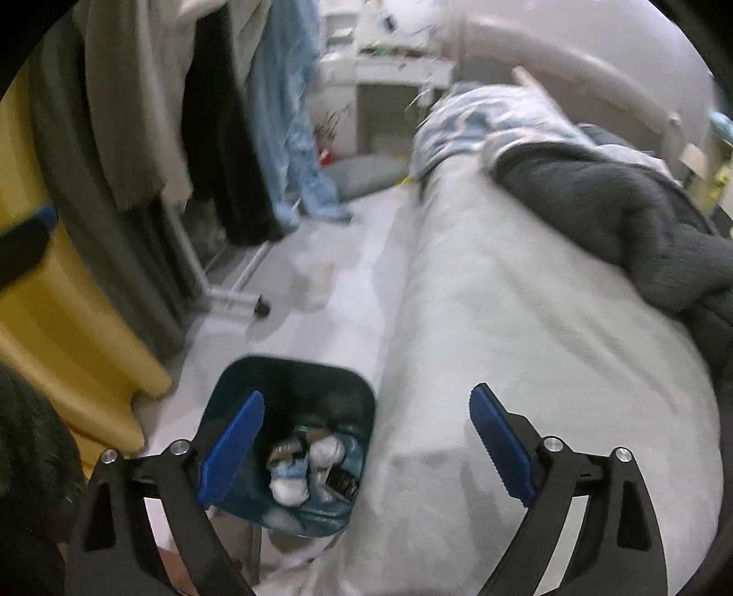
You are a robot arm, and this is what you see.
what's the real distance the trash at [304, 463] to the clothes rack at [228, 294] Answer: ~0.521m.
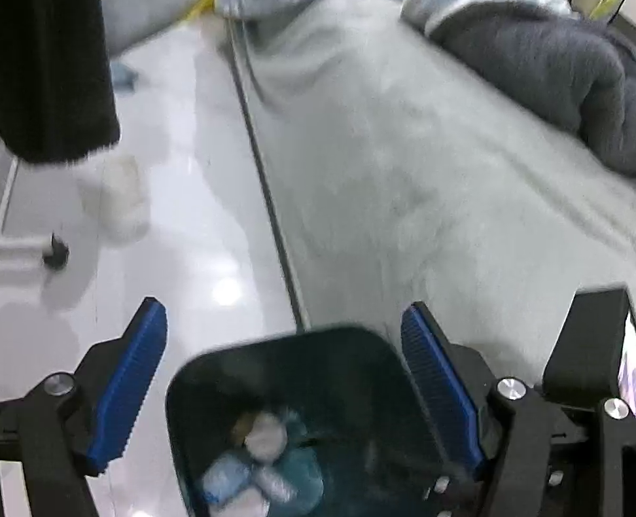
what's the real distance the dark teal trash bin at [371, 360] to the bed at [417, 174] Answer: ~0.190m.
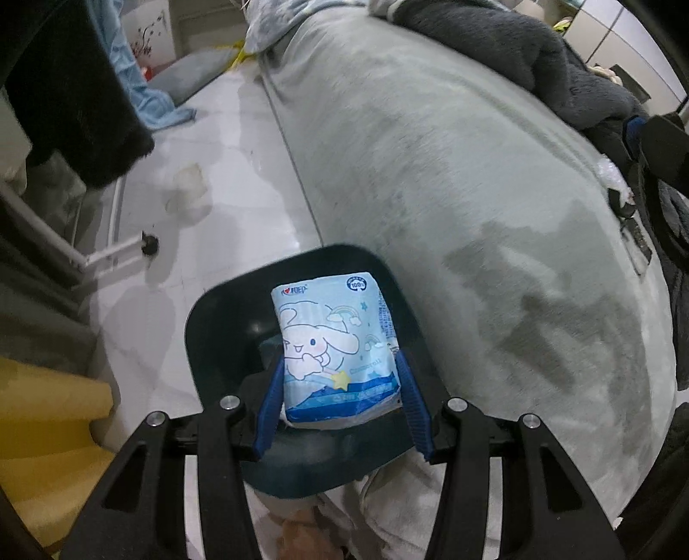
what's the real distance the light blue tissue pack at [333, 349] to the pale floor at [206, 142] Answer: ~0.826m.
